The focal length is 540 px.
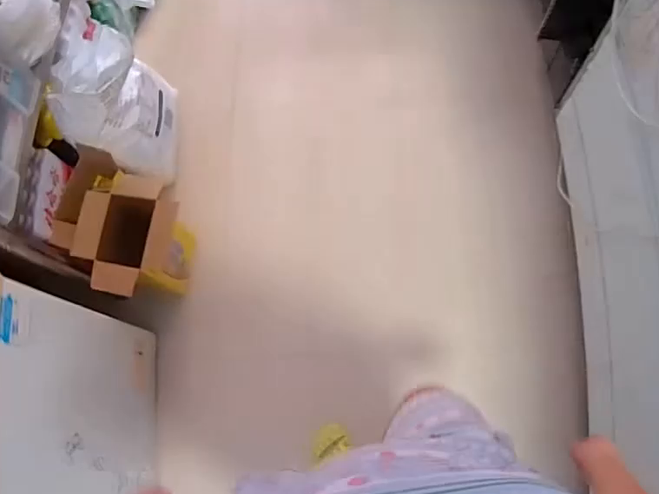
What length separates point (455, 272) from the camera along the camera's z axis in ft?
5.04

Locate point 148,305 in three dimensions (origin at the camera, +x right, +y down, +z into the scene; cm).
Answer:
(-53.7, 17.0, 151.4)

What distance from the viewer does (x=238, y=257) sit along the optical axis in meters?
1.69

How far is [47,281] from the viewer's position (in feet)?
4.00

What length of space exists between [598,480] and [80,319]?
1.00m

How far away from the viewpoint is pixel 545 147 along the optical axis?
154.2 centimetres

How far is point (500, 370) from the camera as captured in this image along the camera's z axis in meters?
1.39

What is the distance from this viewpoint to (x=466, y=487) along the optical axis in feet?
1.04

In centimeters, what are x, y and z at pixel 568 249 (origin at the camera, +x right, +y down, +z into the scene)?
(69.0, 0.0, 144.3)

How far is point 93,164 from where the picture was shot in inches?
50.70

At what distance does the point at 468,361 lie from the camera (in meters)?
1.42

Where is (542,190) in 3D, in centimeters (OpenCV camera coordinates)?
(63.5, -17.4, 150.8)

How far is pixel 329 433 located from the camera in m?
1.34
